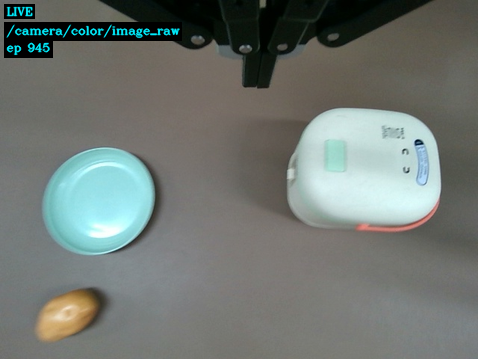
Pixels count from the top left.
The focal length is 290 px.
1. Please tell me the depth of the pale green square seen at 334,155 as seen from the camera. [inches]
about 15.0in
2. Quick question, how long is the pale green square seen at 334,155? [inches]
about 1.7in
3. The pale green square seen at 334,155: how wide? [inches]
about 1.1in
